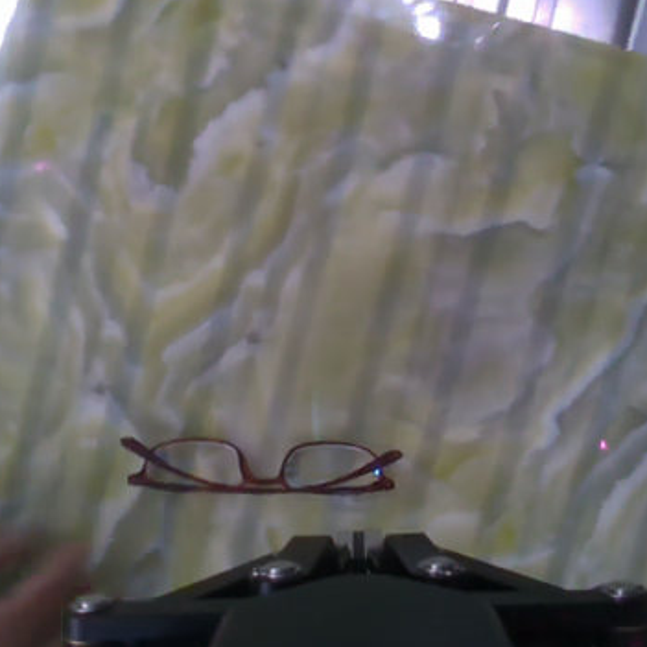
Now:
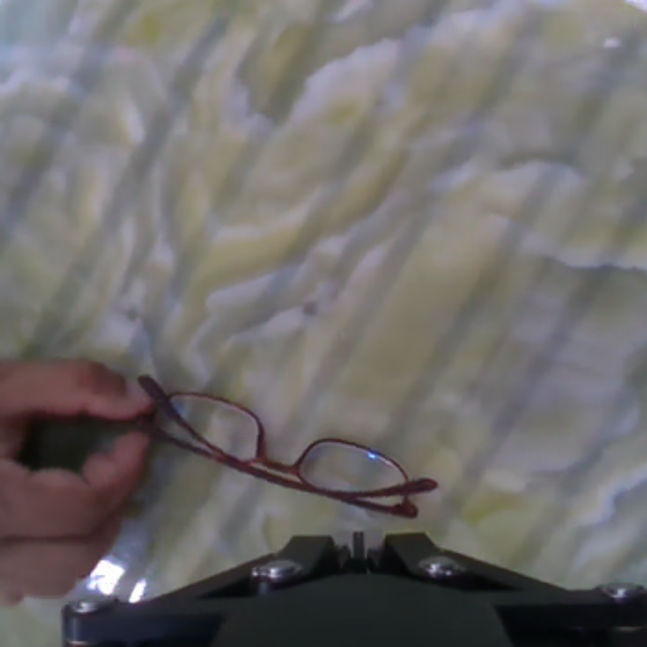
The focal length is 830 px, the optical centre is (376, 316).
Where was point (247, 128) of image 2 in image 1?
[154, 199]
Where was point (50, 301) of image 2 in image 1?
[27, 397]
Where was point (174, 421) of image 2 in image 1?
[163, 469]
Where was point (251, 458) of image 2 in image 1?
[239, 481]
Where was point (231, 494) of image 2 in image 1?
[230, 518]
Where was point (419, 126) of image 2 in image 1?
[299, 155]
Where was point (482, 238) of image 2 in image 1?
[380, 234]
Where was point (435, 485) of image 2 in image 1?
[401, 454]
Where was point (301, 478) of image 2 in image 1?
[286, 484]
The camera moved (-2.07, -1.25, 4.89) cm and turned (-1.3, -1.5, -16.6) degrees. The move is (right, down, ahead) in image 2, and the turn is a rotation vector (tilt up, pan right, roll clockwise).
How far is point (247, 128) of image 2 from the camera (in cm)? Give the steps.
In image 1: (154, 199)
Lens distortion: small
Corrected for the turn = (154, 199) rotated by (1.3, 1.5, 16.6) degrees = (221, 125)
Parallax in x = 221 - 247 = -26 px
Pixels from centre = 221 - 376 = -155 px
Depth = (focal length × move right - pixels from centre × move ahead) / parallax = (830 × (-2.07) - (-155) × 4.89) / (-26) = (-1718.1 - (-757.95)) / (-26) = -960.15 / (-26) = 36.9 cm
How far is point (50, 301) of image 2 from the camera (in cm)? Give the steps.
In image 1: (27, 397)
Lens distortion: small
Corrected for the turn = (27, 397) rotated by (1.3, 1.5, 16.6) degrees = (46, 279)
Parallax in y = 279 - 301 = -22 px
Pixels from centre = 279 - 316 = -37 px
Depth = (focal length × move down - pixels from centre × move ahead) / parallax = (830 × (-1.25) - (-37) × 4.89) / (-22) = (-1037.5 - (-180.93)) / (-22) = -856.57 / (-22) = 38.9 cm
